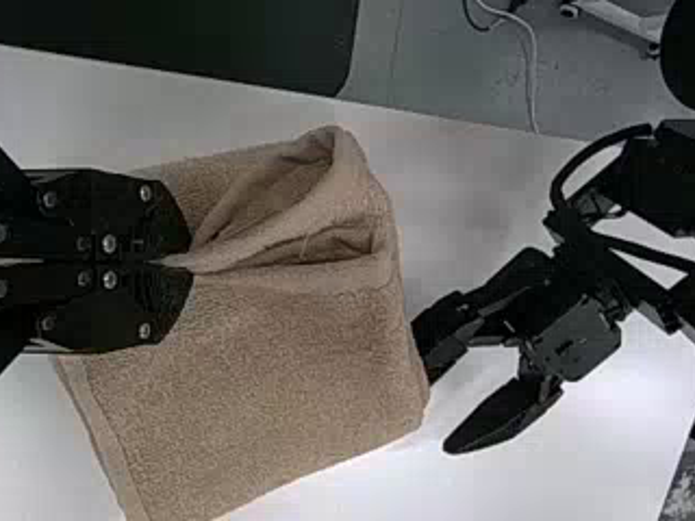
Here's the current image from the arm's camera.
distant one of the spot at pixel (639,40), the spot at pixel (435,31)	The spot at pixel (639,40)
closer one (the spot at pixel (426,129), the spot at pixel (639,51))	The spot at pixel (426,129)
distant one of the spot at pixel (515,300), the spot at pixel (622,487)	The spot at pixel (622,487)
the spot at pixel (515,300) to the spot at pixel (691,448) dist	3157 mm
